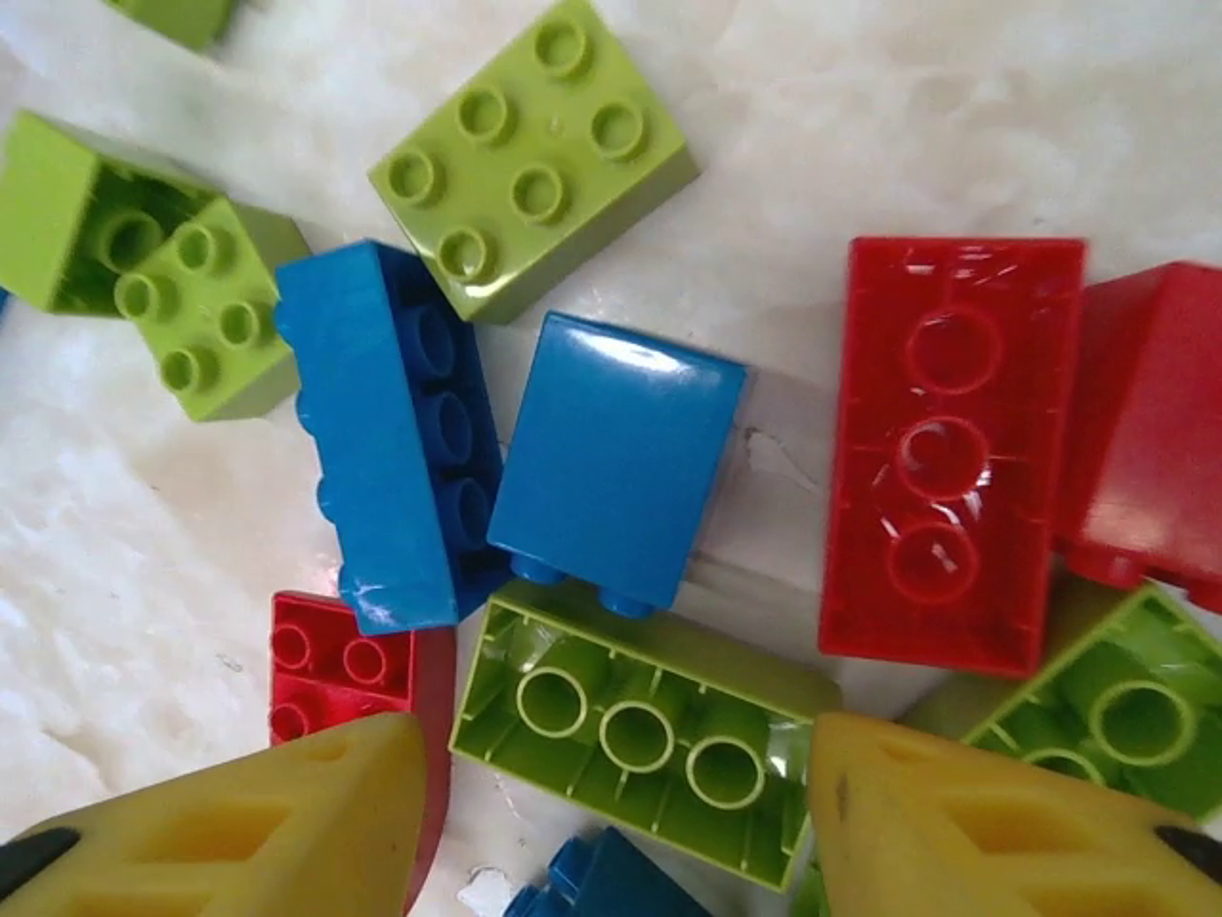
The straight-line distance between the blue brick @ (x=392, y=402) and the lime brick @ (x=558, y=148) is 5.0 centimeters.
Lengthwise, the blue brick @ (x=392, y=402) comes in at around 6.4 centimeters.
